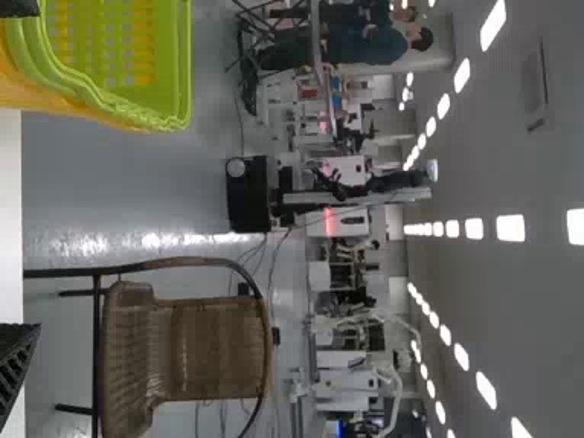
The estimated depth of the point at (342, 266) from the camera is 27.2 feet.
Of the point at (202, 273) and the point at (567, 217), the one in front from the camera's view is the point at (202, 273).
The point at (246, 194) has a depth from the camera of 15.0 feet.
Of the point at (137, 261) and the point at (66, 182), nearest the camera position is the point at (66, 182).
